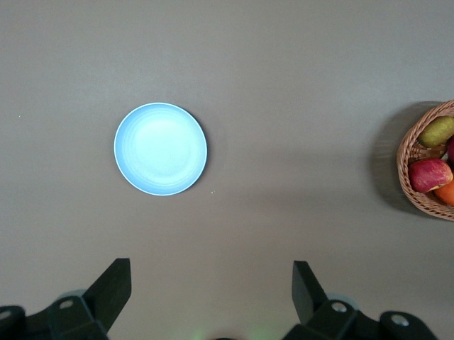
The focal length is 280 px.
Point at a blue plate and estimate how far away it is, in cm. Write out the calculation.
Position in the image: (161, 149)
Edge pixels: (113, 149), (207, 149)
Size in the image = 207 - 113 = 94 px
Real size ≈ 19.9 cm
Depth = focal length * real size / size in the image = 280 * 19.9 / 94 = 59.3 cm
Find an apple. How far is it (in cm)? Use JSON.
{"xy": [429, 175], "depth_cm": 52.8}
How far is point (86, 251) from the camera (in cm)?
65.6
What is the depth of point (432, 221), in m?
0.63
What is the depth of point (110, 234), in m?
0.65
